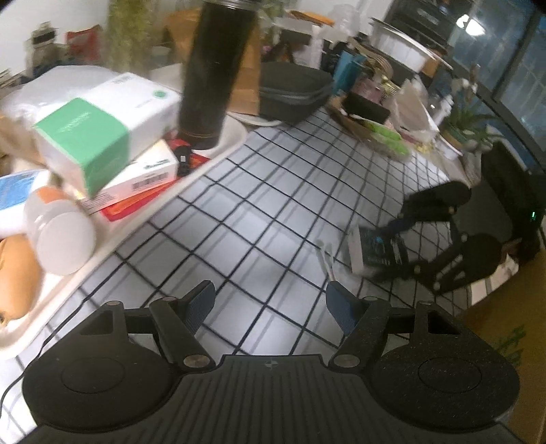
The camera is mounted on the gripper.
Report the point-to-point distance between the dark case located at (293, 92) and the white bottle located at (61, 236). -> 36.5cm.
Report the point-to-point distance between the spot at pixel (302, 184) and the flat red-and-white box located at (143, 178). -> 20.4cm.
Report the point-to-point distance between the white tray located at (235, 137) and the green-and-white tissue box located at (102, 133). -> 20.9cm.
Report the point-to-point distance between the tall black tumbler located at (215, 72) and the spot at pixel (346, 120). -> 34.3cm.
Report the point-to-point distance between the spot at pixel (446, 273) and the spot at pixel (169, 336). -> 24.2cm.
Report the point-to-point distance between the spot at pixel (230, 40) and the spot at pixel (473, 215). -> 32.5cm.
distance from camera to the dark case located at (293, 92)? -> 36.1cm.
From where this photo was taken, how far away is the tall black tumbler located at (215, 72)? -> 24.5cm.
